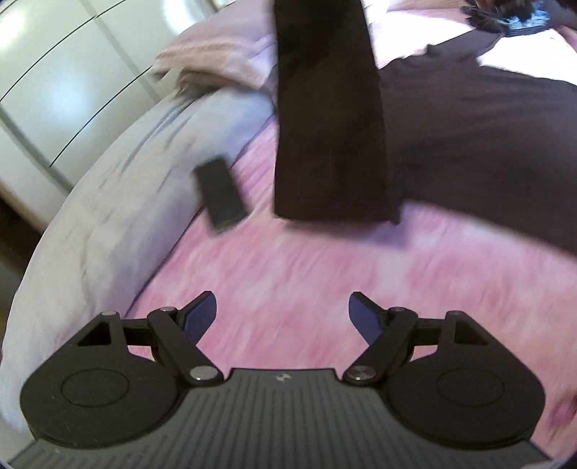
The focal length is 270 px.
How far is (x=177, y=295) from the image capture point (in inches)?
15.51

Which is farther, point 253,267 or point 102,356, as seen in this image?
point 253,267

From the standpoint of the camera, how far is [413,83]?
452 mm

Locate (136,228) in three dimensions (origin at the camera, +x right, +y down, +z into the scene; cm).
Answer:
(-27.4, -2.0, 43.0)

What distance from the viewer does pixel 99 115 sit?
4.669 ft

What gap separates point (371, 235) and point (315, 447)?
0.981ft

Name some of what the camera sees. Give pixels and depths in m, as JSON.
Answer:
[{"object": "pink bedspread", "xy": [325, 289], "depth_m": 0.309}]

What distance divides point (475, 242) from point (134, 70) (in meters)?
2.210

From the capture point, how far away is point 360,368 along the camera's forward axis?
2.65 inches

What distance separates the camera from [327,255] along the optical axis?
334mm

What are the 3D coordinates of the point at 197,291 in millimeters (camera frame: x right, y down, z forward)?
(-137, 78, 383)

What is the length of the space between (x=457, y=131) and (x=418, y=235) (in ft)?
0.683

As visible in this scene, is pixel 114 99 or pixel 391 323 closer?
pixel 391 323

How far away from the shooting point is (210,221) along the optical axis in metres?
0.455

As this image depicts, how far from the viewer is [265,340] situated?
0.300 metres

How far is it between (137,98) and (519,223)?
2.204 m

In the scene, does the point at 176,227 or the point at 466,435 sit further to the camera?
the point at 176,227

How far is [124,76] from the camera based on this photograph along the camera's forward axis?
4.693ft
